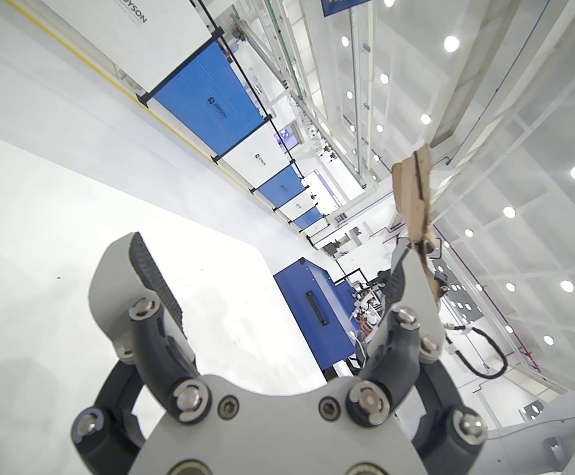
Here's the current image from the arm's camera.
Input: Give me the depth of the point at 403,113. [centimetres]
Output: 482 centimetres
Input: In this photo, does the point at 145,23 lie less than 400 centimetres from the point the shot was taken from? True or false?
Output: True
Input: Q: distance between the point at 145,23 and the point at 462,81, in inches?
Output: 155 inches
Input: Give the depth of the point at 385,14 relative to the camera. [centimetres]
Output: 368 centimetres
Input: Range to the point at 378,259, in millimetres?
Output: 6334 millimetres
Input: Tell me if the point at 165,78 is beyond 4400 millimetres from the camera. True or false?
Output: False
